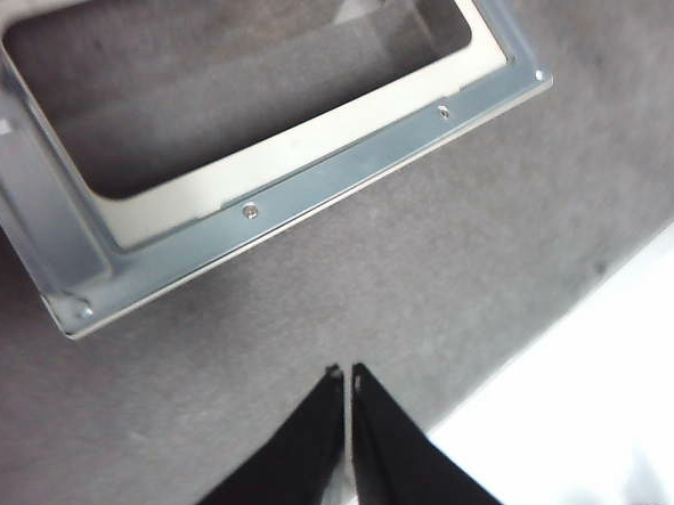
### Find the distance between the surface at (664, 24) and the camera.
16.8 inches.

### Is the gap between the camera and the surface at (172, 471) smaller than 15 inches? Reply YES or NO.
YES.

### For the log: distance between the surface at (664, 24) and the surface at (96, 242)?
18.5 inches.

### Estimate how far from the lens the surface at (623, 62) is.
15.7 inches.

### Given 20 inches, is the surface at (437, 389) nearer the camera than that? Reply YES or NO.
YES.

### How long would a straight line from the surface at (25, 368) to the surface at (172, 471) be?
3.0 inches.

